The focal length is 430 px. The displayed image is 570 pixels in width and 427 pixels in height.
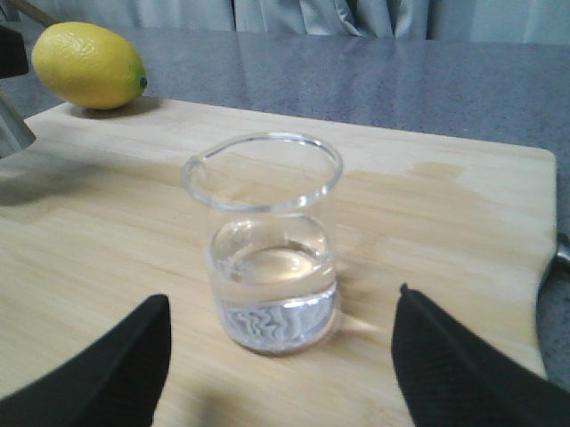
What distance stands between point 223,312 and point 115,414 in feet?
0.227

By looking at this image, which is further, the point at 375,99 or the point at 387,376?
the point at 375,99

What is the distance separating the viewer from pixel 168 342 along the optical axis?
10.5cm

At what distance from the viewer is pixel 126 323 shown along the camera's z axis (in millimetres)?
94

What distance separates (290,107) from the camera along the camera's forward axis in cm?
39.2

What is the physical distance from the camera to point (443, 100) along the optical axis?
382 mm

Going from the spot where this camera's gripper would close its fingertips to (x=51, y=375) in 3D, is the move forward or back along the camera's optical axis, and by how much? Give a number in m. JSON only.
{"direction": "back", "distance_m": 0.042}

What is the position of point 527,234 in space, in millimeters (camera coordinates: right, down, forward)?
(104, 13, 191)

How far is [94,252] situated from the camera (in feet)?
0.650

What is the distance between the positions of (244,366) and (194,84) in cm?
38.0

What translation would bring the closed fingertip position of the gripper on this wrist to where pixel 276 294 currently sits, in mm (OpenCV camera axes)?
(-4, -4, 20)

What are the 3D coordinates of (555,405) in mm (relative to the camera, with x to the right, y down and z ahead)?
(40, 30, 66)

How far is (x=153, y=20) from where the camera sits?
29.44 inches

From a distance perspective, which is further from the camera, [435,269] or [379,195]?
[379,195]

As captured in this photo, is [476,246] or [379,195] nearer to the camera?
[476,246]

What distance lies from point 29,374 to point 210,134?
19.6 centimetres

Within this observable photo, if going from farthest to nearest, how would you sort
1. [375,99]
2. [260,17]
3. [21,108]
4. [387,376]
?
[260,17]
[21,108]
[375,99]
[387,376]

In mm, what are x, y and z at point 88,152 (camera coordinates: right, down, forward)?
(-133, -34, 293)

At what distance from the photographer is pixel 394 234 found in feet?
0.645

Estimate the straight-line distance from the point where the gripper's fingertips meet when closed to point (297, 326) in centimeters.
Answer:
2.5

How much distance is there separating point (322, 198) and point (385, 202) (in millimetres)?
82

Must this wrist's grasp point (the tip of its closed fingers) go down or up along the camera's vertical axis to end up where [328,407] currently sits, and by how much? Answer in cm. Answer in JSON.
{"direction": "down", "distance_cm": 2.7}

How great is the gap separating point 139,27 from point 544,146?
684 mm

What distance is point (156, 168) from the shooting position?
0.268 m

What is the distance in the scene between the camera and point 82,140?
310 mm

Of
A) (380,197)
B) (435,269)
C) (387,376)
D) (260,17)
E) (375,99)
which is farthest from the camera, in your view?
(260,17)
